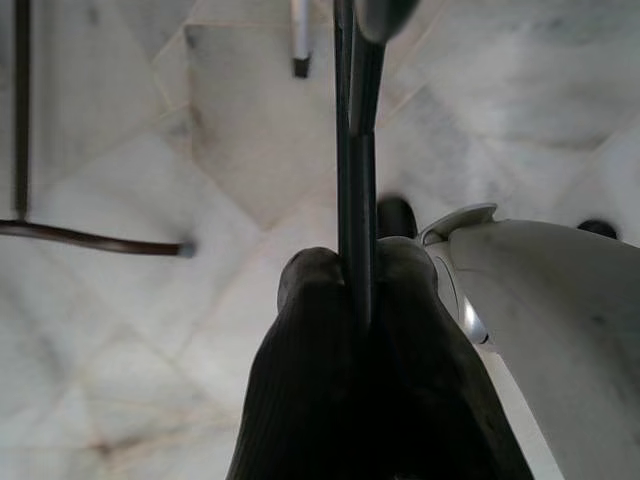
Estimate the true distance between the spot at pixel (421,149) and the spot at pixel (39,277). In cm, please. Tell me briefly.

68.0 centimetres

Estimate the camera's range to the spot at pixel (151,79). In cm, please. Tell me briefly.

Maybe 62.1 centimetres.

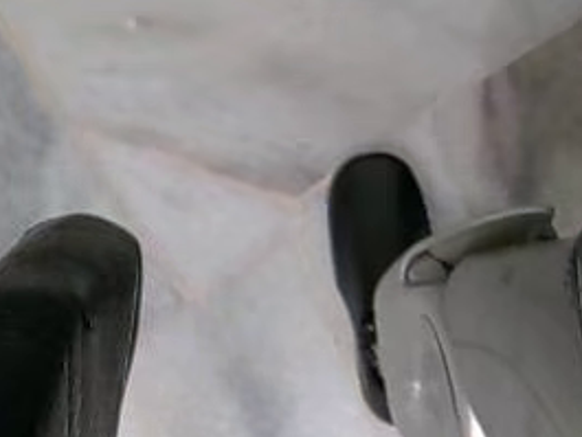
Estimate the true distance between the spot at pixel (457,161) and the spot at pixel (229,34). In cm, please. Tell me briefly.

18.3 centimetres

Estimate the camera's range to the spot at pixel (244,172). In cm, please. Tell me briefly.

Maybe 63.1 centimetres.

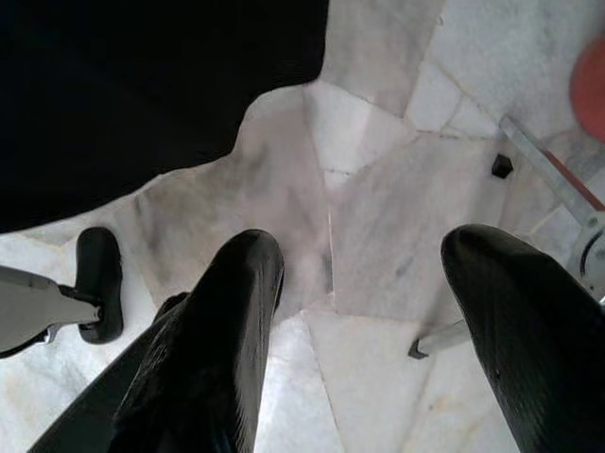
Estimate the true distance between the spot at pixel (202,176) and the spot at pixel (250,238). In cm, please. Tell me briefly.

55.6 centimetres

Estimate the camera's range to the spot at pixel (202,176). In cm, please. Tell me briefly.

Maybe 61.5 centimetres.

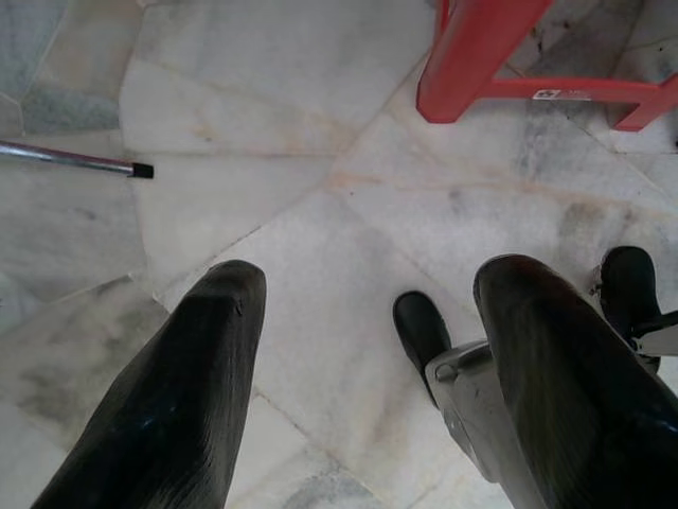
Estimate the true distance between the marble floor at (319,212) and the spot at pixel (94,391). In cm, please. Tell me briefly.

47.3 centimetres

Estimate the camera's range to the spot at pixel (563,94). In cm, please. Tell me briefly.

Maybe 54.1 centimetres.

